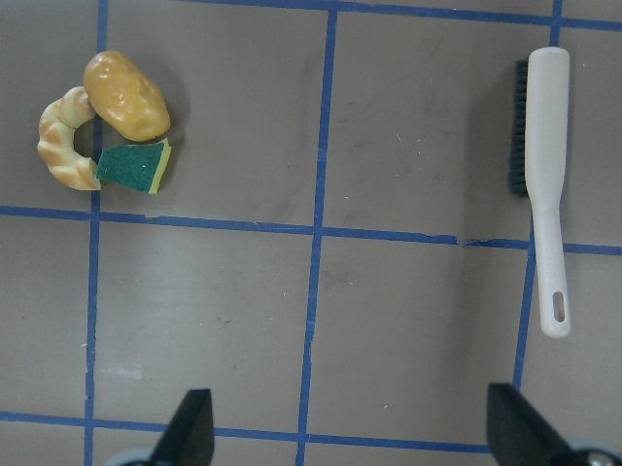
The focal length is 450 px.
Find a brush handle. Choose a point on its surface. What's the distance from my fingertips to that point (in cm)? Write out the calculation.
Where the fingertips would meet: at (346, 396), depth ≈ 16.0 cm
Brush handle: at (549, 62), depth ≈ 42.2 cm
Forward = object depth − fingertip depth = 42.2 − 16.0 = 26.2 cm
Right of the fingertips ≈ 21.0 cm
Down from the fingertips ≈ -21.9 cm
Total distance = √(forward² + right² + down²) = √(26.2² + 21.0² + (-21.9)²) = 40.1 cm
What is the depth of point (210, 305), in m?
0.499
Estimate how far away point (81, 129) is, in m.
0.485
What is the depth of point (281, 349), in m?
0.504
